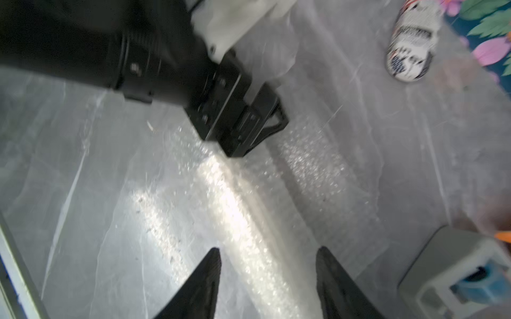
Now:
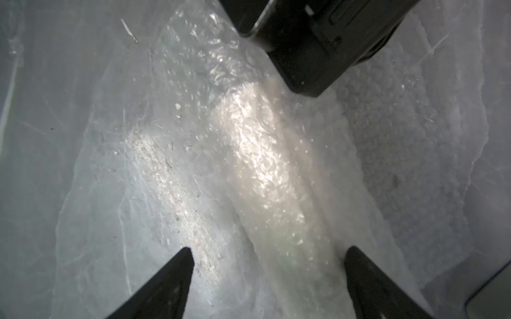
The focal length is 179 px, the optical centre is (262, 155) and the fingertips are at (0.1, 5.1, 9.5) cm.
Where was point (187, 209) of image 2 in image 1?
[185, 233]
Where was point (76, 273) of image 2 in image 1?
[108, 289]
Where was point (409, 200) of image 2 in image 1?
[336, 210]
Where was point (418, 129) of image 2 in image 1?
[332, 164]
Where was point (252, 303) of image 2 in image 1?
[234, 302]
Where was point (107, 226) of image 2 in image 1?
[132, 251]
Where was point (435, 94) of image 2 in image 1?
[342, 139]
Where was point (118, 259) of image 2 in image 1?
[138, 275]
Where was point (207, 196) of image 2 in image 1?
[199, 222]
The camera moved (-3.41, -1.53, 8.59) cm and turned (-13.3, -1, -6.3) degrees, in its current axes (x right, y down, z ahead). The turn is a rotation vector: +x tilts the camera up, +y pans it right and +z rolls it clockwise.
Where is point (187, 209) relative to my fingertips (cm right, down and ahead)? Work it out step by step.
In image 1: (185, 233)
Lens distortion: small, but non-square pixels can throw off triangulation
Depth by eye ≈ 14.3 cm
Right of the camera ≈ -6.0 cm
Down from the camera ≈ 4.0 cm
Offset = (right, down, depth) - fingertips = (-6.0, 4.0, 14.3) - (0.1, 5.1, 9.5) = (-6.1, -1.1, 4.8) cm
Between the fingers? no
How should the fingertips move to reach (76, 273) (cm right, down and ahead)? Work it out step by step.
In image 1: (108, 289)
Lens distortion: small
With the camera's turn undone = (108, 289) rotated by (13.3, 1, 6.3) degrees = (121, 217)
Disparity in y = 217 - 273 = -56 px
Pixels from centre = 217 - 155 = 62 px
Depth = (focal length · move down - pixels from centre · move ahead) / disparity = (179 · (-1.53) - 62 · 8.59) / (-56) = (-273.87 - 532.58) / (-56) = -806.45 / (-56) = 14.4 cm
Right of the camera ≈ -15.0 cm
Down from the camera ≈ 8.9 cm
Offset = (right, down, depth) - fingertips = (-15.0, 8.9, 14.4) - (0.1, 5.1, 9.5) = (-15.1, 3.8, 4.9) cm
Between the fingers? no
